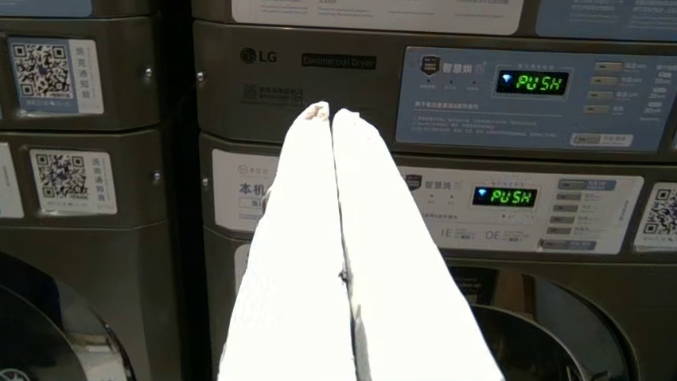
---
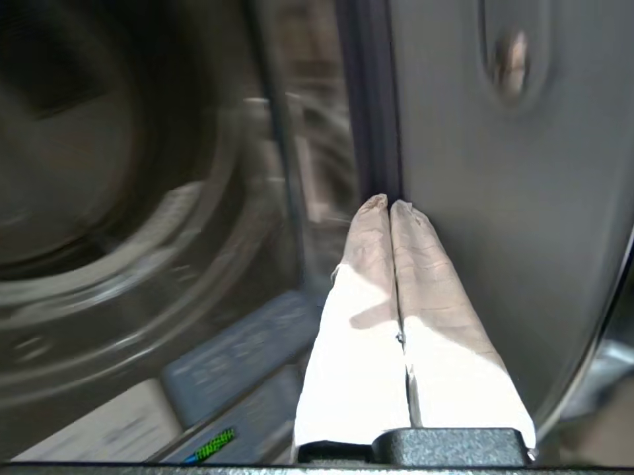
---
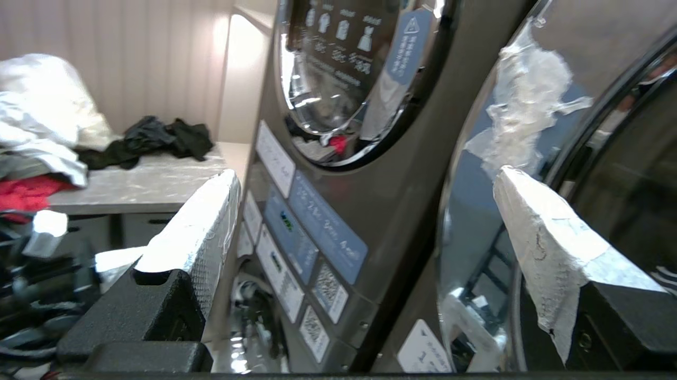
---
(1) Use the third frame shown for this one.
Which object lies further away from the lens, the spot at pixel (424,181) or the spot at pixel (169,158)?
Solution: the spot at pixel (169,158)
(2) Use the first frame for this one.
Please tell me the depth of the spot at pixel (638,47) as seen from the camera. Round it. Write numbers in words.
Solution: fifty-four centimetres
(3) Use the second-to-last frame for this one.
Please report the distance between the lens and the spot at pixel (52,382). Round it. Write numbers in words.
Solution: forty-five centimetres
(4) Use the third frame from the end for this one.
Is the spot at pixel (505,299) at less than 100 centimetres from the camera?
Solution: yes
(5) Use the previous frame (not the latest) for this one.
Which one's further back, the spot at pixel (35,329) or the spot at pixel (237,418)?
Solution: the spot at pixel (237,418)
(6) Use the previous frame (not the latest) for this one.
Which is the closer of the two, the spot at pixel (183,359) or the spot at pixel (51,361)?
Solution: the spot at pixel (51,361)
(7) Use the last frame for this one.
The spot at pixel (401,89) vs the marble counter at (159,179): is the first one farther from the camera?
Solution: no
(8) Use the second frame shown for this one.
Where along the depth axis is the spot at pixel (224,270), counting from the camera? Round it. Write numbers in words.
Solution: fifty-three centimetres
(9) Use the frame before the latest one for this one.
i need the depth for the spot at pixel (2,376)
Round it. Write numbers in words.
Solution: forty-three centimetres
